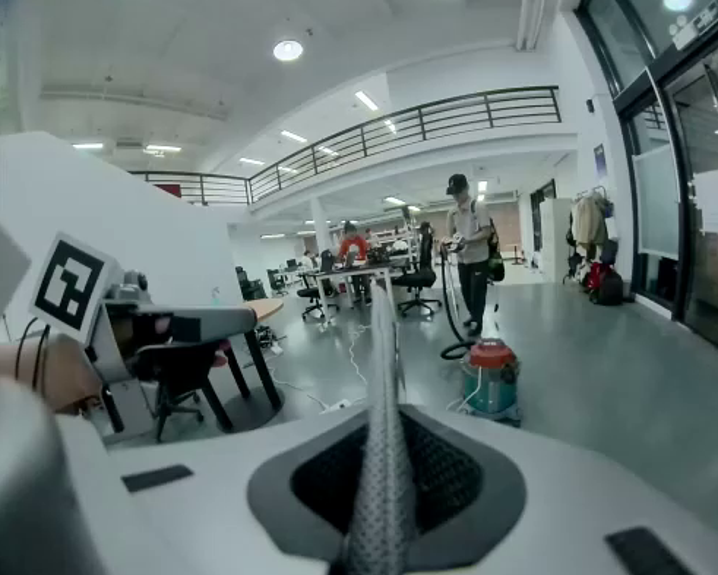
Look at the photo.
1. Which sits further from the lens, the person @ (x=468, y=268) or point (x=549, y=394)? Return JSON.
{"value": "person @ (x=468, y=268)"}
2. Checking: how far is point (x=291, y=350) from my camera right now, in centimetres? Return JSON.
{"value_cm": 263.7}
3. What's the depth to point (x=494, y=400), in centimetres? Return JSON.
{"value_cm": 94.8}
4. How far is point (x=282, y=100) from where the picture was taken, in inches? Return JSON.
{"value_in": 197.7}
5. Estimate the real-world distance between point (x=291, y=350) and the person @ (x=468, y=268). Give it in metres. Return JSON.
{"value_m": 2.261}
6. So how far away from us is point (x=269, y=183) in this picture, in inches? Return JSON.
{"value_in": 248.7}
